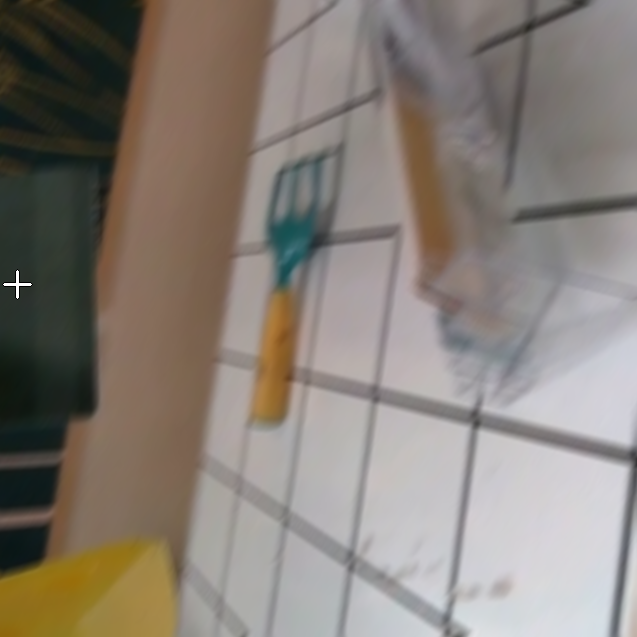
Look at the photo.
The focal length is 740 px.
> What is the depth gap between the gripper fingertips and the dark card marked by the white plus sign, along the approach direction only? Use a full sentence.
Measured along the approach axis, the fingertips are short of the dark card marked by the white plus sign by 5.9 inches.
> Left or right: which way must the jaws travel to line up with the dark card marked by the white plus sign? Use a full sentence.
Compared with the jaws, the dark card marked by the white plus sign is off to the left.
